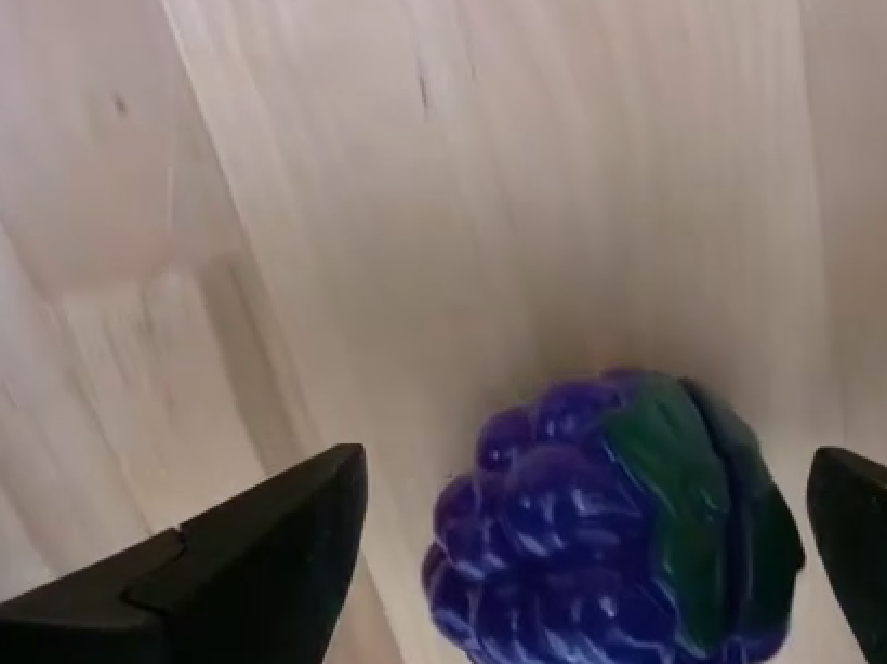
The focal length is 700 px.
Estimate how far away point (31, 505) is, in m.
0.146
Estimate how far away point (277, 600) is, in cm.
7.7
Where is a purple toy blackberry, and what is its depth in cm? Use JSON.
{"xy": [611, 543], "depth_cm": 8.2}
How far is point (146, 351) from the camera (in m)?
0.128
